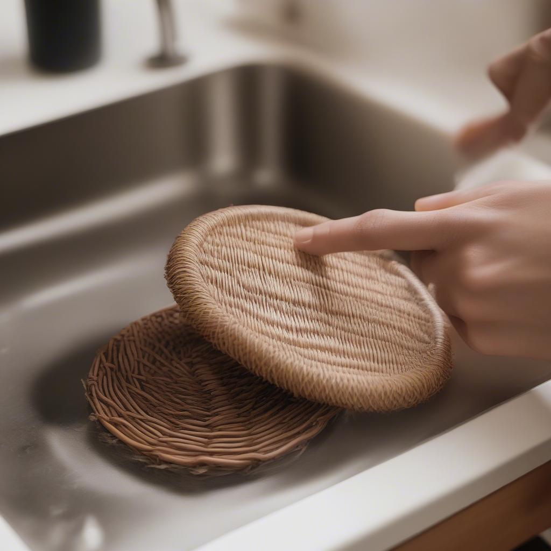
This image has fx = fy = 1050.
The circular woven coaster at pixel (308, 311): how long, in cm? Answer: 14.5 cm
